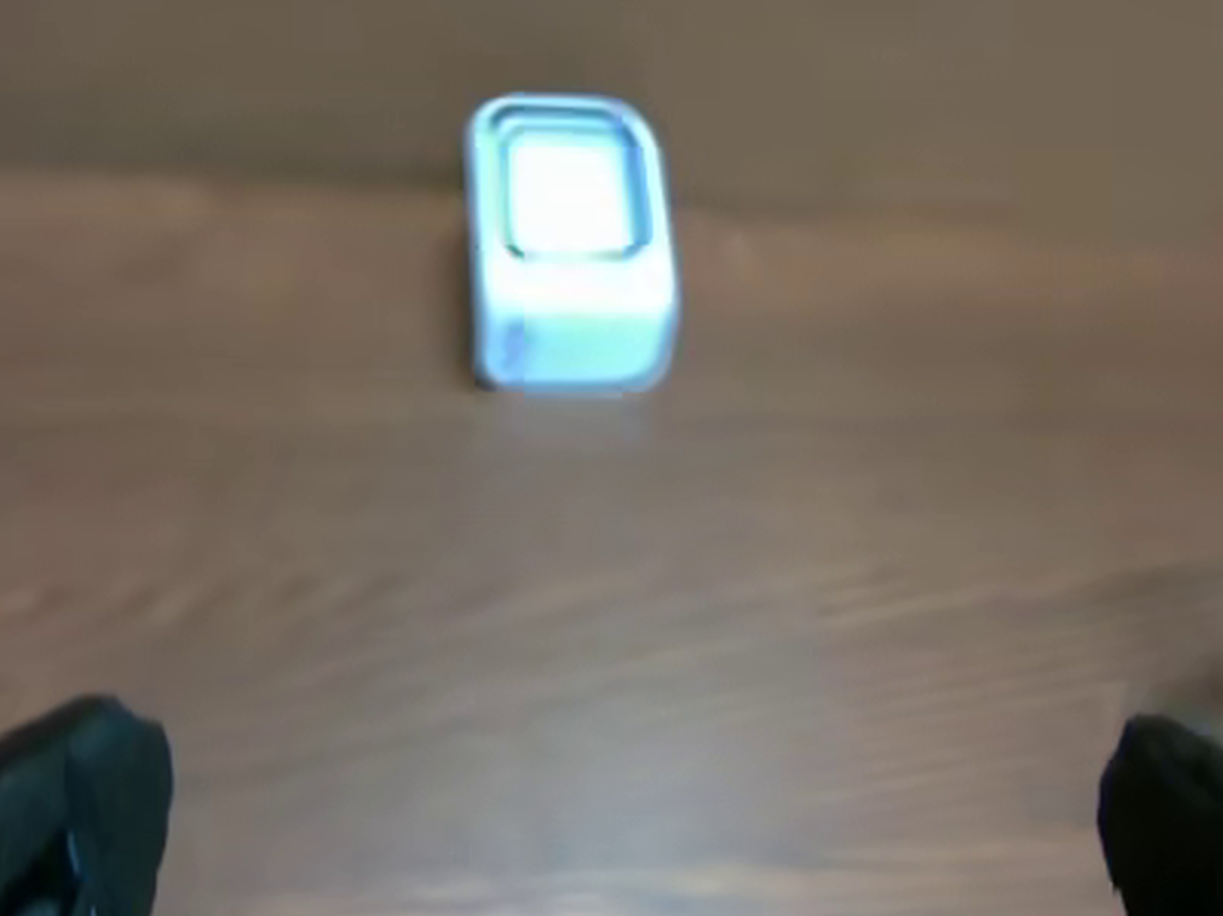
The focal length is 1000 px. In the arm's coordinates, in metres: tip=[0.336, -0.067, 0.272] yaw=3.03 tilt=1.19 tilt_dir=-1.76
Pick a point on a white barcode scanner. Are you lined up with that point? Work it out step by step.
White barcode scanner: at (565, 243)
Where the gripper would land if it went straight down: below the picture
Offset right in the picture ≈ 0.010 m
Offset up in the picture ≈ 0.327 m
Picture right, in the arm's axes = (cos(yaw), sin(yaw)) = (cos(3.03), sin(3.03)) = (-0.994, 0.111)
Picture up, in the arm's axes = (-sin(yaw), cos(yaw)) = (-0.111, -0.994)
Move = offset right · picture right + offset up · picture up = 0.010 · (-0.994, 0.111) + 0.327 · (-0.111, -0.994) = (-0.046, -0.324) m
New position = tip + move = (0.336, -0.067) + (-0.046, -0.324) = (0.290, -0.391) m
Distance to move = √((-0.046)² + (-0.324)²) = 0.327 m
Lined up (within 0.02 m)? 0.327 ≥ 0.02, so no
